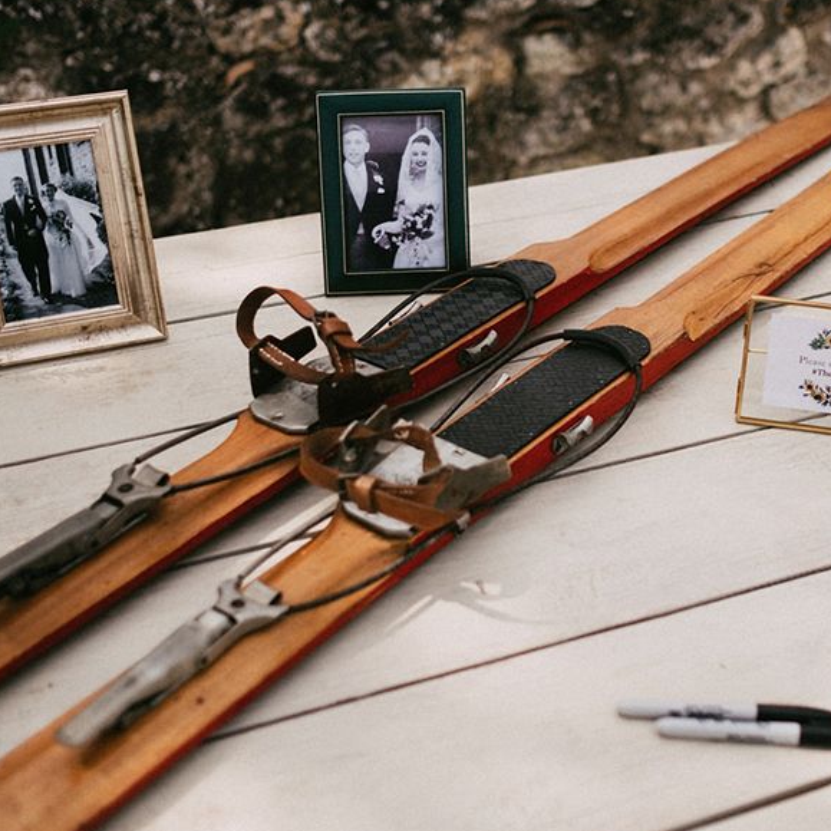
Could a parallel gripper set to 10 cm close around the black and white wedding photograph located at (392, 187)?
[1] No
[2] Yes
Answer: [1] No
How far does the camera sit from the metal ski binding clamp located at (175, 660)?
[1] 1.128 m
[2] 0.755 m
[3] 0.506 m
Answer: [1] 1.128 m
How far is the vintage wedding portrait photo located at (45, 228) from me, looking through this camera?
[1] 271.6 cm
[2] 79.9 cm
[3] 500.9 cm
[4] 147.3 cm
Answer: [4] 147.3 cm
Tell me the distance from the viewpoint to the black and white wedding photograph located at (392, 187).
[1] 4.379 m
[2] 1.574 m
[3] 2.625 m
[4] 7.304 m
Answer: [2] 1.574 m
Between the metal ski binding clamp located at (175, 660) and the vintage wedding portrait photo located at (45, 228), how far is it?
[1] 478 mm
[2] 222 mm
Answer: [1] 478 mm
